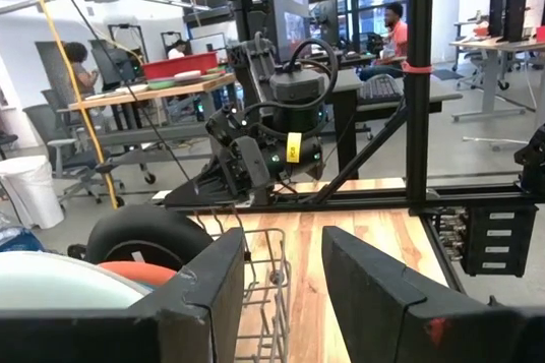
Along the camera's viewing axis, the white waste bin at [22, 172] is 241.1 cm out.
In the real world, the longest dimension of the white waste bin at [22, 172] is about 59.8 cm.
